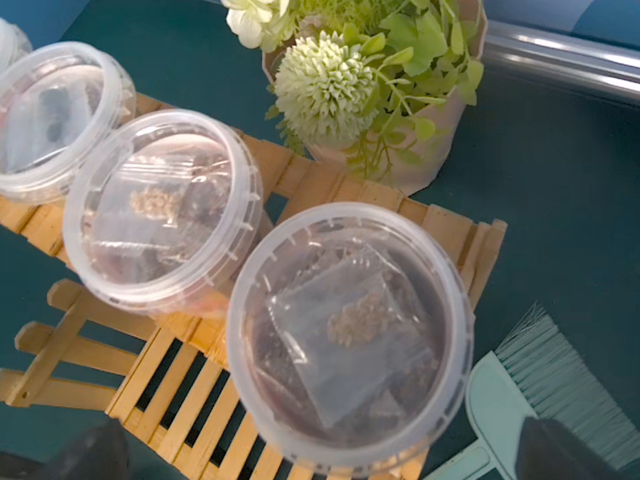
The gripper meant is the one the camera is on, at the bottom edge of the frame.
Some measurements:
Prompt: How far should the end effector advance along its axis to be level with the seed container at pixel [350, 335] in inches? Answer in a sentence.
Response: Measured along the approach axis, the fingertips are short of the seed container at pixel [350, 335] by 1.4 in.

